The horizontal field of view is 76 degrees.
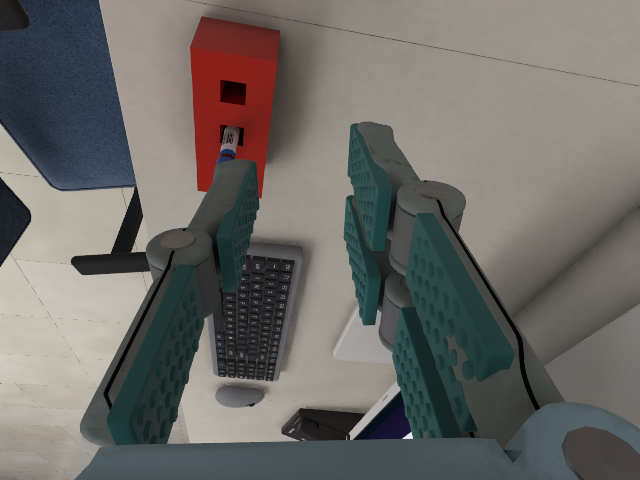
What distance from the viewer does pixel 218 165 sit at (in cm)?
13.3

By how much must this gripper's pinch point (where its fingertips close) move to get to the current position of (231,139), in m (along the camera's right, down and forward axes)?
(-0.066, -0.072, 0.203)

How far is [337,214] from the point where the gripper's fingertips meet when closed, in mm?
370

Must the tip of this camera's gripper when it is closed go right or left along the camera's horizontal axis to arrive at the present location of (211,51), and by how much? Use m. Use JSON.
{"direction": "left", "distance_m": 0.071}

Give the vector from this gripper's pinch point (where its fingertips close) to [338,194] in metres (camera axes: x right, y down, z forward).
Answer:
(0.027, -0.042, 0.342)

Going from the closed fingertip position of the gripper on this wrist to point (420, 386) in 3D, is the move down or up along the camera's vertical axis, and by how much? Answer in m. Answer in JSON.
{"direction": "down", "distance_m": 0.039}

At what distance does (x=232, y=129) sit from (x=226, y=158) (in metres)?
0.038

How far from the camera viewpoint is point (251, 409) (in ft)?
3.507

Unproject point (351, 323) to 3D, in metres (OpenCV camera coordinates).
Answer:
(0.053, 0.140, 0.689)

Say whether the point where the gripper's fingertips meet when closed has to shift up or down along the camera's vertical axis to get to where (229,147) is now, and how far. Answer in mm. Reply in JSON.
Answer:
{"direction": "up", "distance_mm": 64}

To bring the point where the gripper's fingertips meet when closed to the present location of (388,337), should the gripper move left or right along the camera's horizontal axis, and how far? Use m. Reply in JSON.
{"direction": "right", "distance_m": 0.024}

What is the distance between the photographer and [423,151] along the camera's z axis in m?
0.426

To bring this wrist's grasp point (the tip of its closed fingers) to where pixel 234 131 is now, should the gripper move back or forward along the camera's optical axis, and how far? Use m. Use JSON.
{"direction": "forward", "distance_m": 0.211}

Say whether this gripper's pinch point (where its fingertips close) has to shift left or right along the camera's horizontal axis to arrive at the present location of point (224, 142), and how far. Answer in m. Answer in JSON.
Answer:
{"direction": "left", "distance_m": 0.071}

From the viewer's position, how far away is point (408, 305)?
100 millimetres

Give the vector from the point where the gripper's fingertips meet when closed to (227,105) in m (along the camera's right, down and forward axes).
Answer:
(-0.067, -0.096, 0.194)

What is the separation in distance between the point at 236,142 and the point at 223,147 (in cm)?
1.4

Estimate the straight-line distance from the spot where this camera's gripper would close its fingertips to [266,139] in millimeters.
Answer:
236

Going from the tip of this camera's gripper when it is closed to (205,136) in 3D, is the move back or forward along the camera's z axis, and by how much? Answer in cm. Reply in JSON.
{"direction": "forward", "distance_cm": 21.7}
